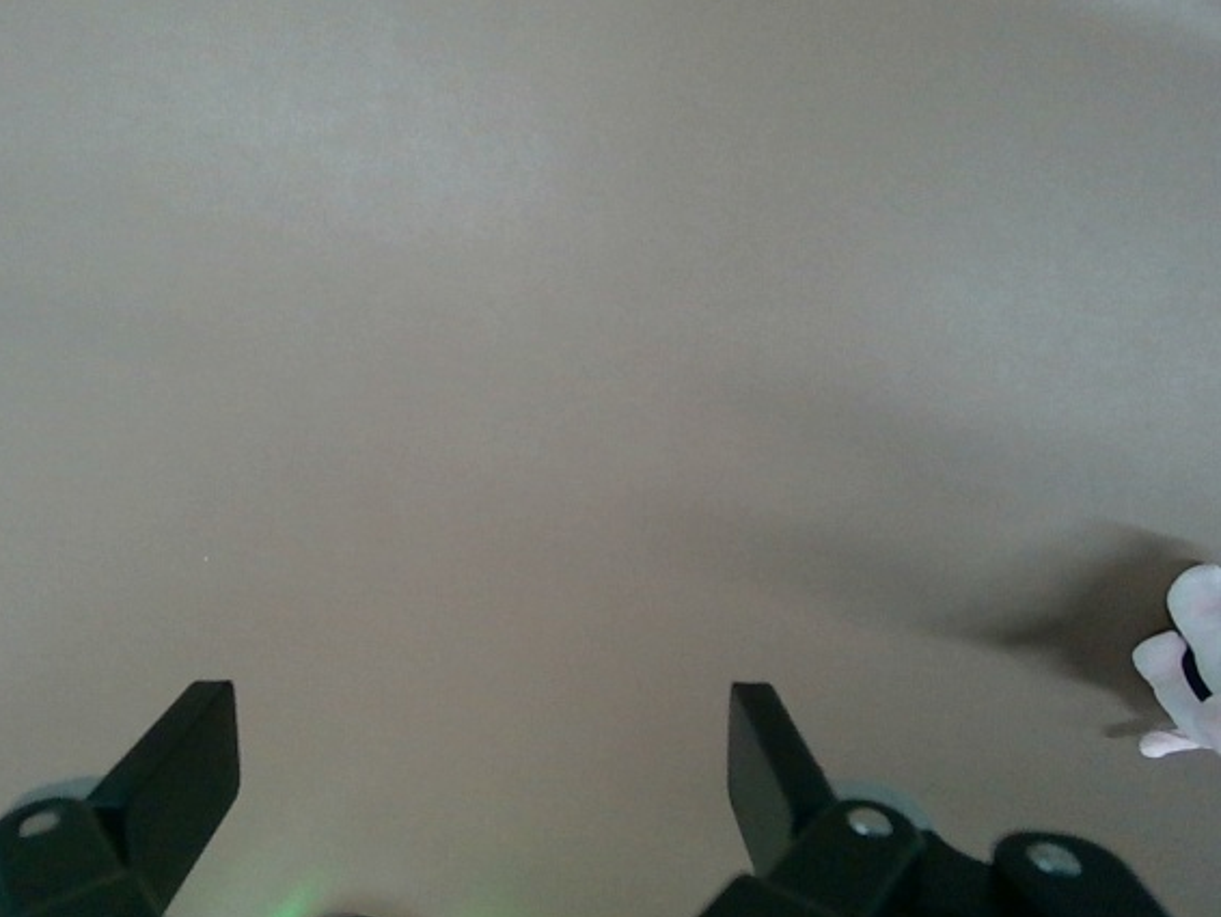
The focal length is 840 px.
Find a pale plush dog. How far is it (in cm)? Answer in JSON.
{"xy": [1185, 676], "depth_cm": 56.9}
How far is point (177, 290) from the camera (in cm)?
62.2
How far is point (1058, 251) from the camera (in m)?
0.55
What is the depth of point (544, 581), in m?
0.63
